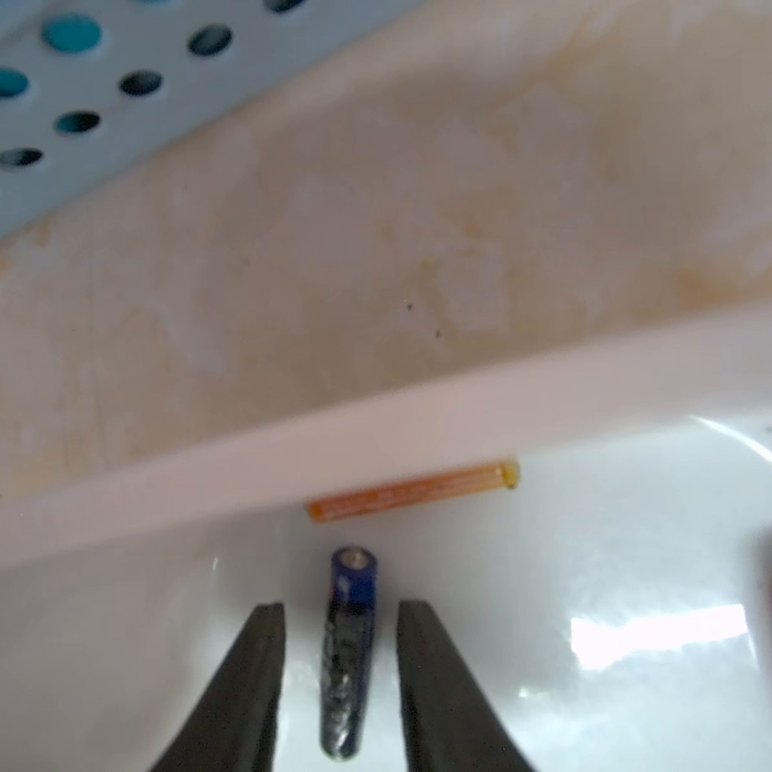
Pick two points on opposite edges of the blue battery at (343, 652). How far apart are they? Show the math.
Real span ≈ 1.1 cm
Endpoints: (322, 650), (372, 655)
Apparent span = √((372 - 322)² + (655 - 650)²) = 50 px
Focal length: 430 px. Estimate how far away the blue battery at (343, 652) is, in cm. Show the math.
Distance = focal length × real span / apparent span = 430 × 1.1 / 50 = 9.5 cm
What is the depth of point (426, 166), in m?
0.091
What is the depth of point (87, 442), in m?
0.118
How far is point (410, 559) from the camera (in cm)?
9.8
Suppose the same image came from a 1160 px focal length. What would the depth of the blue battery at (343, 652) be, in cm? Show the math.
Distance = focal length × real span / apparent span = 1160 × 1.1 / 50 = 25.5 cm
